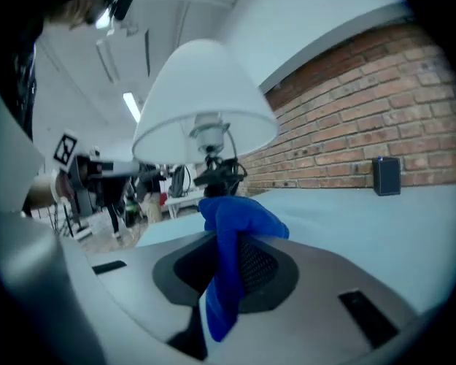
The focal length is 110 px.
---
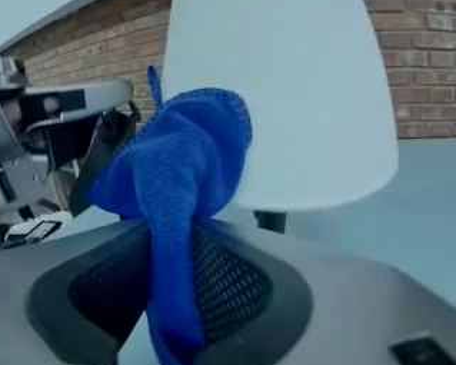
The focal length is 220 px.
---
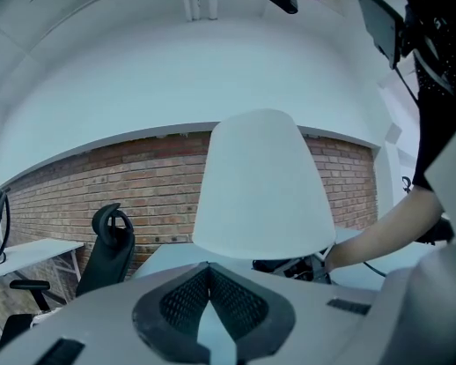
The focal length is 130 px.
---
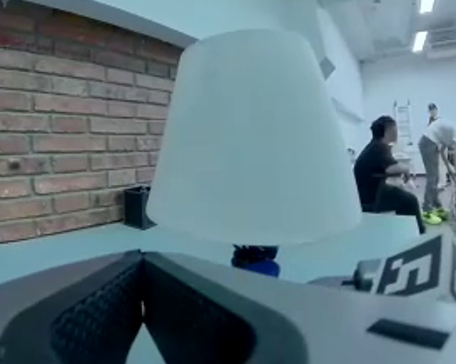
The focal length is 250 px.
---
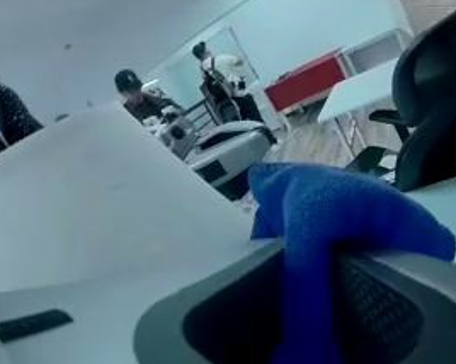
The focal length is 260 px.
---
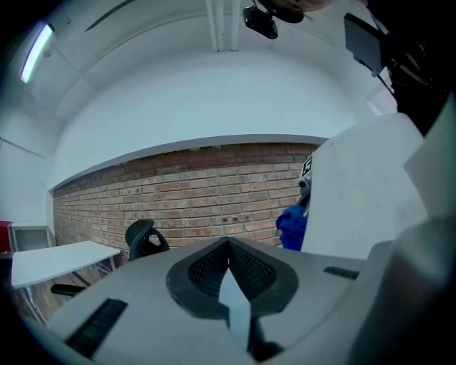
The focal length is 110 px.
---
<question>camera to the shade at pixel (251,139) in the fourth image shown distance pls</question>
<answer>About 20.5 cm.</answer>
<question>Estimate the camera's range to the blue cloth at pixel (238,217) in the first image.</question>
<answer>About 9.7 cm.</answer>
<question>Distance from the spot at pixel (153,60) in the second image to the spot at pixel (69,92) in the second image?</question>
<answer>About 78.8 cm.</answer>
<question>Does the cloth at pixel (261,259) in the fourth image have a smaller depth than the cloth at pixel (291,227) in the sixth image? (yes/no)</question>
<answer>No.</answer>
